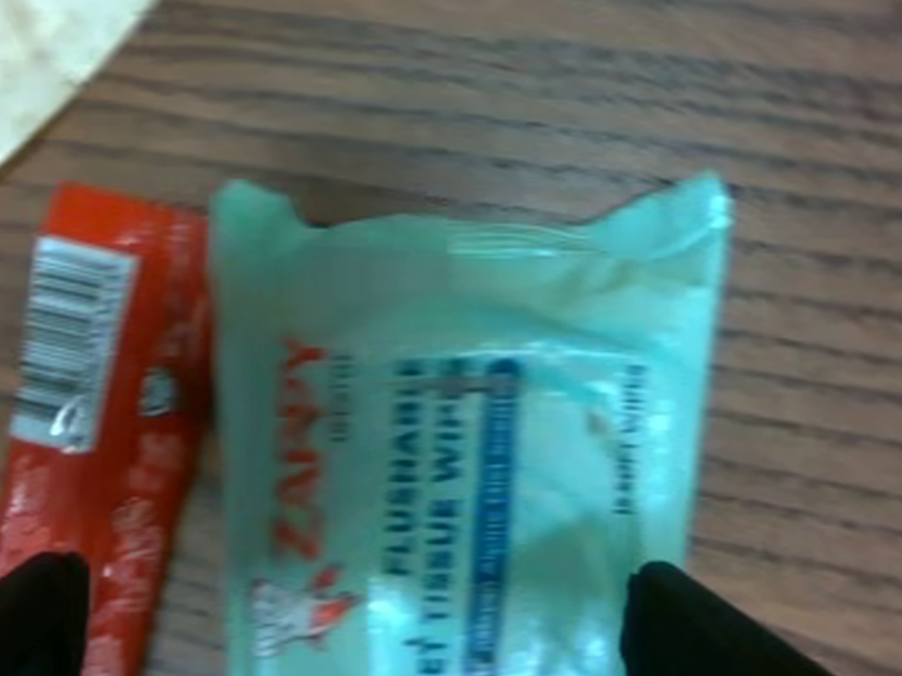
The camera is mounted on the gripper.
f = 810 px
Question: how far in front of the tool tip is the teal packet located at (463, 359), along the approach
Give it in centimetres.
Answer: About 2.5 centimetres, forward only.

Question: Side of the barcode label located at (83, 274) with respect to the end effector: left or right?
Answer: My answer: left.

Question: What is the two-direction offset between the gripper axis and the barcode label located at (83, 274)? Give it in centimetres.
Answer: It's 4.5 centimetres to the left and 2.1 centimetres up.

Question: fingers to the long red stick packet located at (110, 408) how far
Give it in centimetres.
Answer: Approximately 5.5 centimetres.

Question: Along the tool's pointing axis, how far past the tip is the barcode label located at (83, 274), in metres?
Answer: 0.048 metres in the pointing direction.

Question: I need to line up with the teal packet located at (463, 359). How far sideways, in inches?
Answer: About 0.5 inches to the right, I think.

